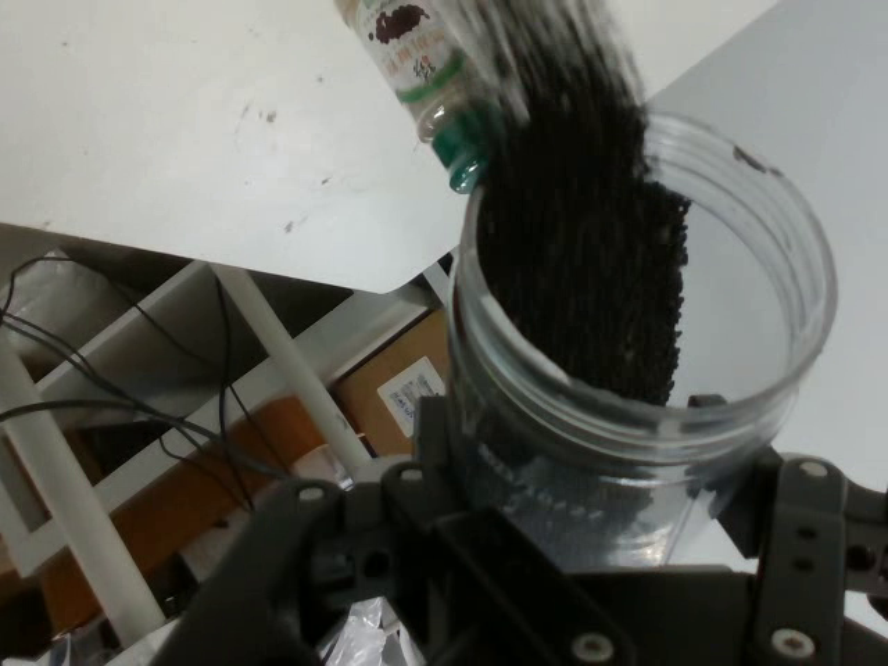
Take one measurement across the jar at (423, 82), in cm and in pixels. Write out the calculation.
Physical size ≈ 3.2 cm
Edges: (398, 99), (463, 57)
Size in pixels = √((463 − 398)² + (99 − 57)²) = 77 px
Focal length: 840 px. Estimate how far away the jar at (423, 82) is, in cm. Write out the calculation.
Depth = focal length × physical size / size in pixels = 840 × 3.2 / 77 = 34.9 cm
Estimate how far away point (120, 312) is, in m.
1.513
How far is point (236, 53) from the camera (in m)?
0.361
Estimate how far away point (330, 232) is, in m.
0.597
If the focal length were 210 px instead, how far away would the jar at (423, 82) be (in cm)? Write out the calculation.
Depth = focal length × physical size / size in pixels = 210 × 3.2 / 77 = 8.7 cm
